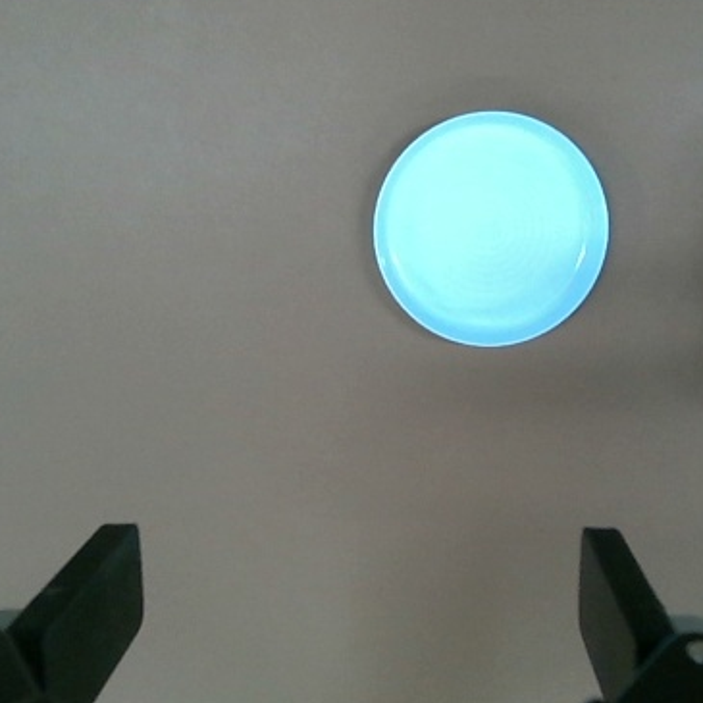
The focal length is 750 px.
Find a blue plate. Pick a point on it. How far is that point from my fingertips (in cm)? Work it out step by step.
Where the fingertips would meet: pixel (359, 569), depth ≈ 16.4 cm
Blue plate: pixel (490, 226), depth ≈ 60.4 cm
Ahead = object depth − fingertip depth = 60.4 − 16.4 = 44.0 cm
Right of the fingertips ≈ 7.8 cm
Down from the fingertips ≈ -11.2 cm
Total distance = √(ahead² + right² + down²) = √(44.0² + 7.8² + (-11.2)²) = 46.1 cm
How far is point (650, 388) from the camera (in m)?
0.630
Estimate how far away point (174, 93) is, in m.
0.590
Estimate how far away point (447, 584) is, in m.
0.650
